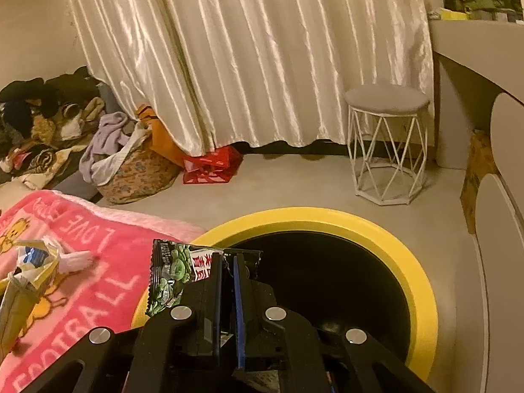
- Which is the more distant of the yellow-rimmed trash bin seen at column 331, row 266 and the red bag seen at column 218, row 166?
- The red bag
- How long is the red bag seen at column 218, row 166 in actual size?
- 13.5in
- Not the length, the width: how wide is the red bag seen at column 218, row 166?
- 7.3in
